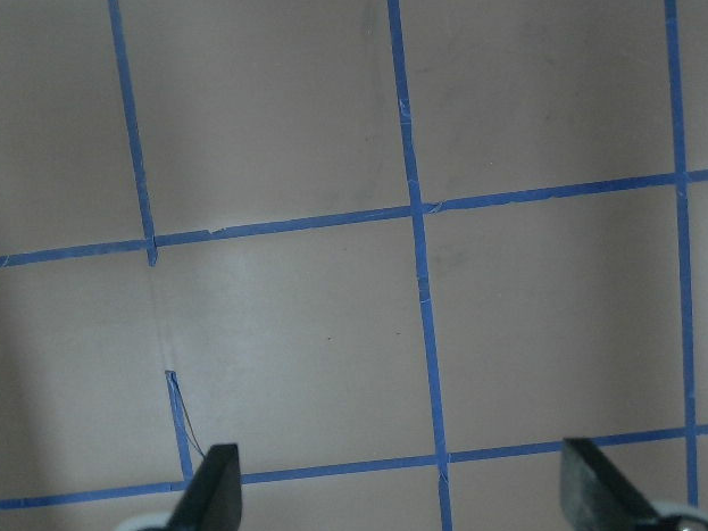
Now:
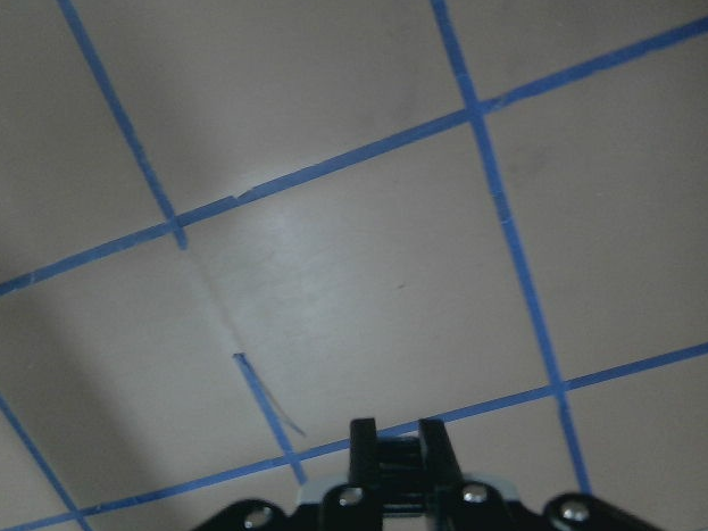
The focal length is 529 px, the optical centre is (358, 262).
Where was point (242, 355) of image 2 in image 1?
[173, 373]
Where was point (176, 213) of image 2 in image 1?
[155, 234]
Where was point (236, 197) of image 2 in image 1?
[211, 232]
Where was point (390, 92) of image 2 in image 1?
[355, 180]
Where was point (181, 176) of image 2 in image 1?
[169, 204]
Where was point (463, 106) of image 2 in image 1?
[409, 203]
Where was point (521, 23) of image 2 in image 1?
[461, 154]
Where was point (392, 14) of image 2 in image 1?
[369, 124]
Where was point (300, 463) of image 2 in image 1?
hidden
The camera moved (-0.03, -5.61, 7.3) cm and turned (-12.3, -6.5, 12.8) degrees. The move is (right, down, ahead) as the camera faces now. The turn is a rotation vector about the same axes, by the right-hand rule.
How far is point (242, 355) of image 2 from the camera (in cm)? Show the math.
Match in image 1: (173, 373)
Lens distortion: small
Corrected for the turn = (173, 373) rotated by (12.3, 6.5, -12.8) degrees = (257, 286)
Disparity in y = 286 - 355 = -69 px
Pixels from centre = 286 - 262 = 24 px
Depth = (focal length * move down - pixels from centre * move ahead) / disparity = (529 * (-5.61) - 24 * 7.3) / (-69) = (-2967.69 - 175.2) / (-69) = -3142.89 / (-69) = 45.5 cm
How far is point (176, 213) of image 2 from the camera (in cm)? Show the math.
Match in image 1: (155, 234)
Lens distortion: small
Corrected for the turn = (155, 234) rotated by (12.3, 6.5, -12.8) degrees = (203, 160)
Disparity in y = 160 - 213 = -53 px
Pixels from centre = 160 - 262 = -102 px
Depth = (focal length * move down - pixels from centre * move ahead) / disparity = (529 * (-5.61) - (-102) * 7.3) / (-53) = (-2967.69 - (-744.6)) / (-53) = -2223.09 / (-53) = 41.9 cm
